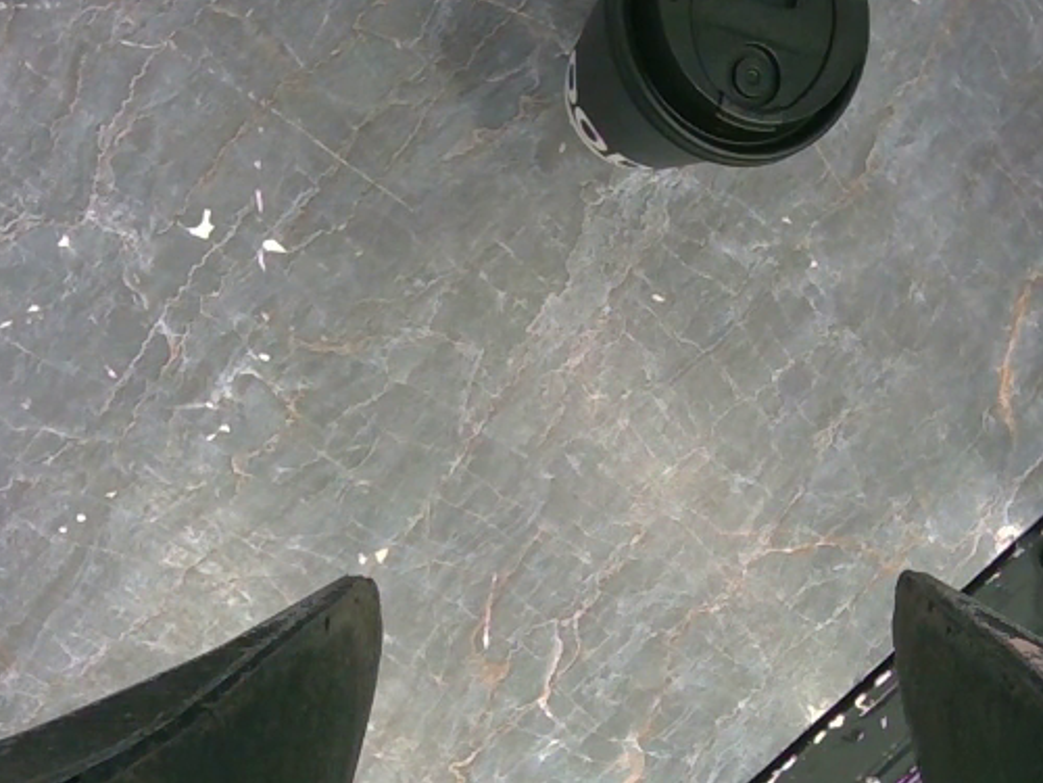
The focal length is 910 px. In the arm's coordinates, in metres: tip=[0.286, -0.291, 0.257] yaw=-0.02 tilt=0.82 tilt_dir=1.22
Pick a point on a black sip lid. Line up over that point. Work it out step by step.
Black sip lid: at (749, 40)
Going straight down, the gripper lands at: (446, 454)
Error right in the image ≈ 0.078 m
Error up in the image ≈ 0.135 m
Image right, in the arm's axes = (cos(yaw), sin(yaw)) = (cos(-0.02), sin(-0.02)) = (1.000, -0.020)
Image up, in the arm's axes = (-sin(yaw), cos(yaw)) = (0.020, 1.000)
Move = error right × image right + error up × image up = 0.078 × (1.000, -0.020) + 0.135 × (0.020, 1.000) = (0.081, 0.133) m
Target = tip + move = (0.286, -0.291) + (0.081, 0.133) = (0.367, -0.158) m
Length of the move = √(0.081² + 0.133²) = 0.156 m
Lined up before the move (within 0.02 m)? 0.156 ≥ 0.02, so no
